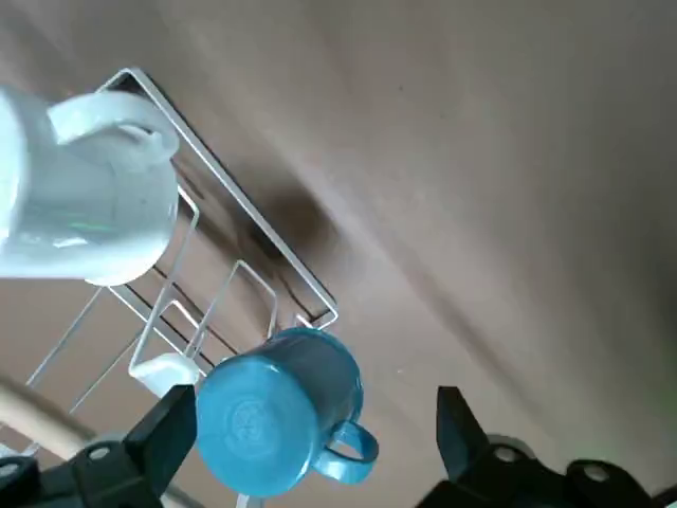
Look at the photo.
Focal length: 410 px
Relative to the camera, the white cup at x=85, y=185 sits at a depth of 141 millimeters.
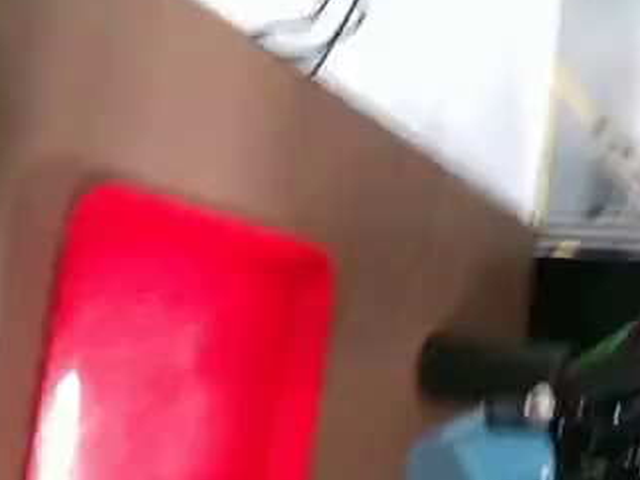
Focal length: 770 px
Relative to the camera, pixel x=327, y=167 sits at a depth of 833 millimeters.
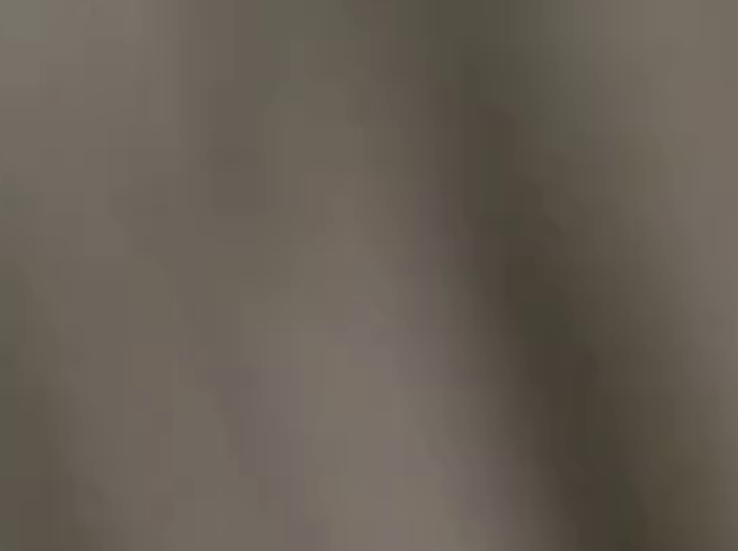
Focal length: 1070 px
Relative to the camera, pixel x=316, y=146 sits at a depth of 464 millimeters.
